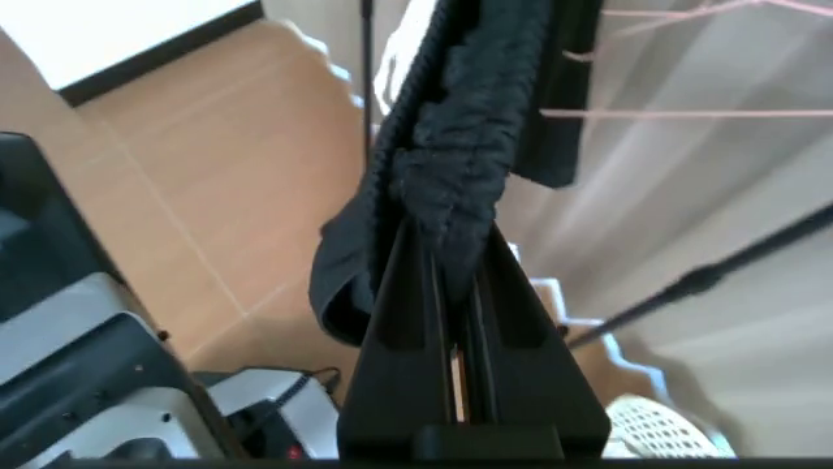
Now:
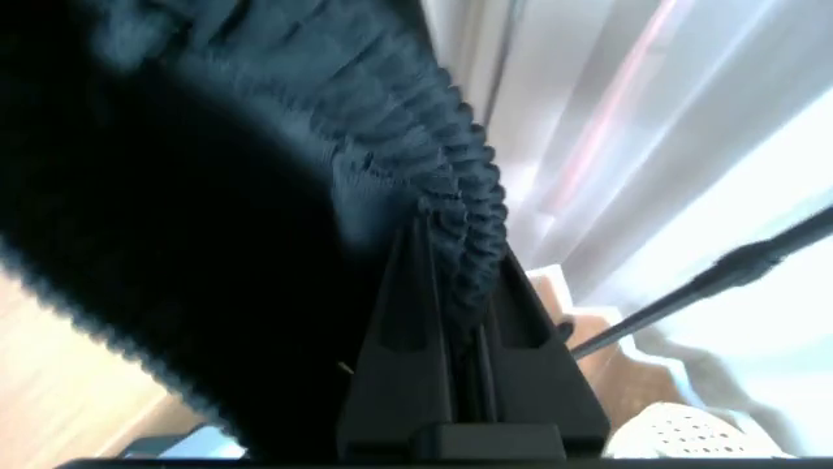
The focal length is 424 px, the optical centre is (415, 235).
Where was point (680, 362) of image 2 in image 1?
[658, 371]
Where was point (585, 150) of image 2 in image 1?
[588, 181]
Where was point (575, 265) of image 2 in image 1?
[572, 280]
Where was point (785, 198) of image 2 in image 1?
[746, 235]
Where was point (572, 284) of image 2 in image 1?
[567, 296]
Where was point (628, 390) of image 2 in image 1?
[610, 394]
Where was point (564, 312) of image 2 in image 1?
[560, 319]
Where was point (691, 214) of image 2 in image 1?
[672, 242]
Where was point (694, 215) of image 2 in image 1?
[674, 243]
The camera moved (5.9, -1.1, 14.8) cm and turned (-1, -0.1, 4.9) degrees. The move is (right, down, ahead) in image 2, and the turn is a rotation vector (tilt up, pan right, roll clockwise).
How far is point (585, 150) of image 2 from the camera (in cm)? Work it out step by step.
In image 1: (588, 181)
Lens distortion: small
Without the rotation = (588, 181) rotated by (1, 0.1, -4.9) degrees = (584, 159)
Parallax in y = 159 − 150 = 9 px, too small to triangulate
Depth by eye ≈ 79.2 cm
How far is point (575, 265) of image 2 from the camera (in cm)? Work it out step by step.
In image 1: (572, 280)
Lens distortion: small
Without the rotation = (572, 280) rotated by (1, 0.1, -4.9) degrees = (576, 259)
Parallax in y = 259 − 265 = -6 px, too small to triangulate
Depth by eye ≈ 114.2 cm
